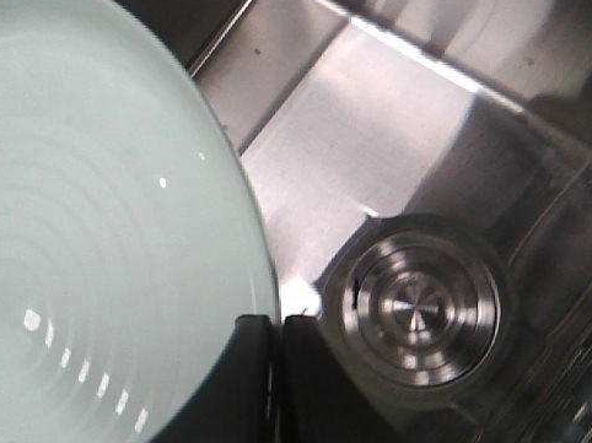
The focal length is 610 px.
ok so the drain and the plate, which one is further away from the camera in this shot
the drain
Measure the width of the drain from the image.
~0.132 metres
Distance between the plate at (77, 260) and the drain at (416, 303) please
~0.331 metres
